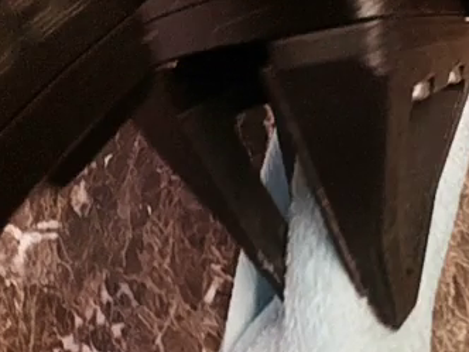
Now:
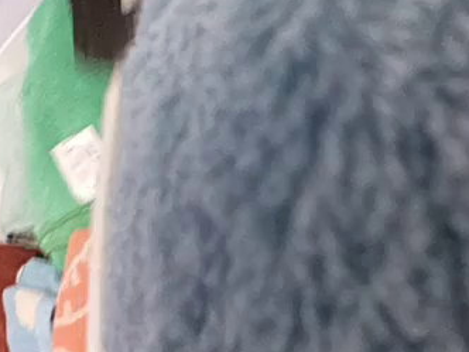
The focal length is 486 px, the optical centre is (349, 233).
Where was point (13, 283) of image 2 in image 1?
out of view
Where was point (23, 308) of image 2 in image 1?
out of view
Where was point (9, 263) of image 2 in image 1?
out of view
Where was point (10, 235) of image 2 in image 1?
out of view
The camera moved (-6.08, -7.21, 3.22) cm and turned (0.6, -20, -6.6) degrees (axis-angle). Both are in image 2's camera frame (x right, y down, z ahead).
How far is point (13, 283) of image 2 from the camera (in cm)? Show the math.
Match in image 1: out of view, so can't triangulate
Depth by eye ≈ 28.7 cm
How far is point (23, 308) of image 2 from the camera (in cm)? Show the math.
Match in image 1: out of view, so can't triangulate
Depth by eye ≈ 24.0 cm
